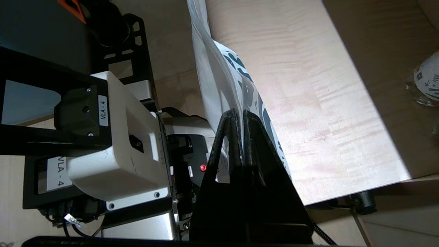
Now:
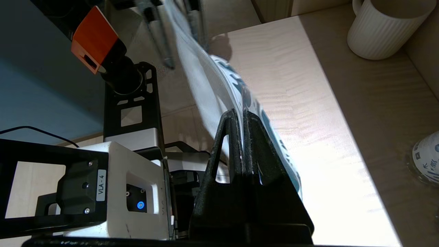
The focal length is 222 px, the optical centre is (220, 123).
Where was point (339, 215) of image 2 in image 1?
[344, 139]
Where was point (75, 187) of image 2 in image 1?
[74, 112]
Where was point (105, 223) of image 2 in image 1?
[111, 149]
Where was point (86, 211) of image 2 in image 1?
[90, 135]
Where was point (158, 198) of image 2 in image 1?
[156, 147]
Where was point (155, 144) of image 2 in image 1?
[149, 96]
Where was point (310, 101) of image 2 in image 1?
[312, 35]
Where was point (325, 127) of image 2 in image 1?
[328, 60]
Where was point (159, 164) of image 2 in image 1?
[154, 116]
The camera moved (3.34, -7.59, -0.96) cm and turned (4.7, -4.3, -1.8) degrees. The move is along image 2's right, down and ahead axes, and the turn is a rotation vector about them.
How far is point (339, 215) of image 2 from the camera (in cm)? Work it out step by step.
Same point in image 1: (344, 139)
Lens distortion: small
With the camera's turn undone = (344, 139) rotated by (-4.7, 4.3, 1.8) degrees = (367, 163)
Shift in y = 163 - 215 = -52 px
Pixels from centre = 163 - 123 = 40 px
Depth = (focal length * move down - pixels from centre * move ahead) / shift = (222 * (-7.59) - 40 * (-0.96)) / (-52) = (-1684.98 - (-38.4)) / (-52) = -1646.58 / (-52) = 31.7 cm
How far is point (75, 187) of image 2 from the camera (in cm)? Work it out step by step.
Same point in image 1: (74, 112)
Lens distortion: small
With the camera's turn undone = (74, 112) rotated by (-4.7, 4.3, 1.8) degrees = (97, 126)
Shift in y = 126 - 187 = -61 px
Pixels from centre = 126 - 123 = 3 px
Depth = (focal length * move down - pixels from centre * move ahead) / shift = (222 * (-7.59) - 3 * (-0.96)) / (-61) = (-1684.98 - (-2.88)) / (-61) = -1682.1 / (-61) = 27.6 cm
